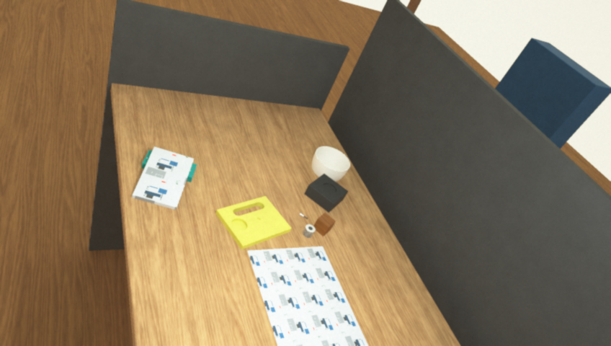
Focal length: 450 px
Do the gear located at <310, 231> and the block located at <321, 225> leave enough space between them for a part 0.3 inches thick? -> yes
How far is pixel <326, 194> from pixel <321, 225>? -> 4.7 inches
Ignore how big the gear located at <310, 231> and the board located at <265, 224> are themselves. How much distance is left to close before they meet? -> 1.4 inches
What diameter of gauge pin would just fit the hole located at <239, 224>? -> 1.6 inches
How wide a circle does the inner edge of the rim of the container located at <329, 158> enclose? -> 4.4 inches
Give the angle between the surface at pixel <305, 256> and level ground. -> 0°
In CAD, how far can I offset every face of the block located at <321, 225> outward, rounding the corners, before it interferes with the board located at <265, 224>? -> 2.9 inches
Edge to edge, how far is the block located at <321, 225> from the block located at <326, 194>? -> 2.1 inches
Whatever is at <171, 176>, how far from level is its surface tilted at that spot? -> 9°
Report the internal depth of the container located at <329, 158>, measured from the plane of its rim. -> 1.9 inches
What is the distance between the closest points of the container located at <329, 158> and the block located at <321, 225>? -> 7.3 inches
